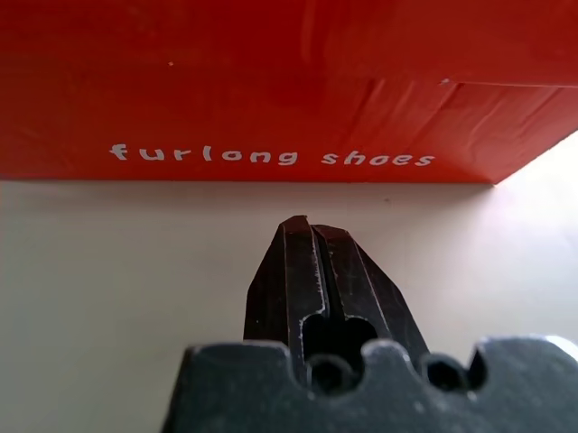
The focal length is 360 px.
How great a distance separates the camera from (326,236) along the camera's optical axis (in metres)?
0.079

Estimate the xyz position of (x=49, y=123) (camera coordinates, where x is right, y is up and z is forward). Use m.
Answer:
(-0.077, 0.030, 0.115)

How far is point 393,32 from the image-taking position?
0.099 meters

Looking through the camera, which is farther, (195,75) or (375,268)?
(195,75)

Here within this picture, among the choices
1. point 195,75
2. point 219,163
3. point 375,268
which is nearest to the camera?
point 375,268

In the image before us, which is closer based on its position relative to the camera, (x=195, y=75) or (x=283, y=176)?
(x=195, y=75)

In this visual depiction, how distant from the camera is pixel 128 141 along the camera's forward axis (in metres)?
0.124

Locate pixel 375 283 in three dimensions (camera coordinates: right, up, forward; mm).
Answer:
(18, -13, 69)

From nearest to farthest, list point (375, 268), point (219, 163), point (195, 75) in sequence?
point (375, 268), point (195, 75), point (219, 163)

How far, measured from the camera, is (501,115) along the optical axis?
0.406ft

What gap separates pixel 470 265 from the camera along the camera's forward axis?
14.7 cm

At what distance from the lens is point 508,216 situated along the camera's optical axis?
162 mm

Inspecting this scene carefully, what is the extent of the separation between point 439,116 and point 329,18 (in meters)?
0.054

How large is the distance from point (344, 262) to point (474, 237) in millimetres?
108

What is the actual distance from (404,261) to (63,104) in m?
0.133

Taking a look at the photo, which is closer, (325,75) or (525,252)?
(325,75)

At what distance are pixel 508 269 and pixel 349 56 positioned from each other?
0.368ft

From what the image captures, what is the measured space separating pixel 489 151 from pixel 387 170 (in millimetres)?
40

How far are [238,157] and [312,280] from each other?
0.076m

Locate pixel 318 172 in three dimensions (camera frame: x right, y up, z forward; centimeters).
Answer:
(1.4, 1.8, 14.5)

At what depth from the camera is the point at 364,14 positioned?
0.096m

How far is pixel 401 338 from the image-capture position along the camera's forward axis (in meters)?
0.061

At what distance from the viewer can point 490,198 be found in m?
0.166
